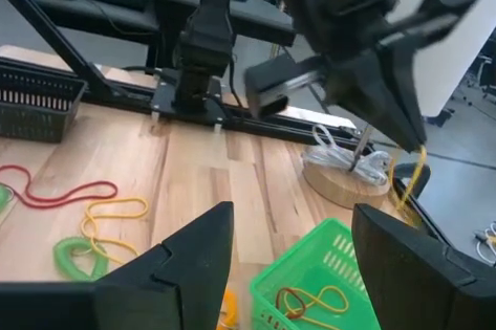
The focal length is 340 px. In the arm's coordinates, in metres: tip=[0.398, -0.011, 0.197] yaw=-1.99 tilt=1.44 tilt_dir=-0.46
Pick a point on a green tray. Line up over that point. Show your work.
Green tray: pixel (316, 265)
Spot straight below the gripper: below the image
Offset right in the image ≈ 0.105 m
Offset up in the image ≈ 0.195 m
Image right, in the arm's axes = (cos(yaw), sin(yaw)) = (cos(-1.99), sin(-1.99)) = (-0.407, -0.913)
Image up, in the arm's axes = (-sin(yaw), cos(yaw)) = (0.913, -0.407)
Move = offset right × image right + offset up × image up = 0.105 × (-0.407, -0.913) + 0.195 × (0.913, -0.407) = (0.135, -0.175) m
Target = tip + move = (0.398, -0.011) + (0.135, -0.175) = (0.533, -0.186) m
Distance to move = √(0.135² + (-0.175)²) = 0.221 m
Lined up already (within 0.02 m)? 0.221 ≥ 0.02, so no
